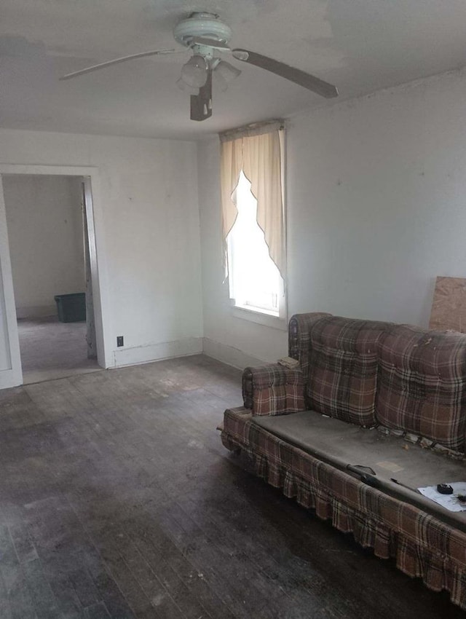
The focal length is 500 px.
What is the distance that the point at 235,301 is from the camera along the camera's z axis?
530 centimetres

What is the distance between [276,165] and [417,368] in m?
2.41

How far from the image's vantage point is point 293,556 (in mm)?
2309

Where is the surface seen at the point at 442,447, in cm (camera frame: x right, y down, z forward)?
(104, 68, 247)

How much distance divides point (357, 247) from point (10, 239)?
6.48 m

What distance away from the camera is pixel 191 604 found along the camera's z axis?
204cm

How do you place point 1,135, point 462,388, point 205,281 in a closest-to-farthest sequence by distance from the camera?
point 462,388 < point 1,135 < point 205,281

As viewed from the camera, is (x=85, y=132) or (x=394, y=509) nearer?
(x=394, y=509)

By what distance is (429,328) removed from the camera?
321cm

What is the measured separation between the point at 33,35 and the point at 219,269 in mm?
3448

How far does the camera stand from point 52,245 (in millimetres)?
8547

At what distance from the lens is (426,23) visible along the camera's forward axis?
7.30 feet

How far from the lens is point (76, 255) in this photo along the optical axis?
875cm

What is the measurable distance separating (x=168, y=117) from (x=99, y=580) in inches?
134

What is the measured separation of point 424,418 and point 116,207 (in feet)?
12.6

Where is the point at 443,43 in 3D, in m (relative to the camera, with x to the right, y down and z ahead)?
(1.05, -1.33, 2.50)

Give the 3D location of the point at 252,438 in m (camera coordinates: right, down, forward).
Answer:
(0.11, 0.76, 2.94)

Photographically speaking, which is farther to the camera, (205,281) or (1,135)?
(205,281)

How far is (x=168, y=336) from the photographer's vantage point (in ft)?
19.0

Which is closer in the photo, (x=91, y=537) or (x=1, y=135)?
(x=91, y=537)

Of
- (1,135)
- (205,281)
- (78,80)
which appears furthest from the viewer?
(205,281)

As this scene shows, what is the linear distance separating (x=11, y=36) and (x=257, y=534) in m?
2.63

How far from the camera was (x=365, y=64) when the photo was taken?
2.81 metres
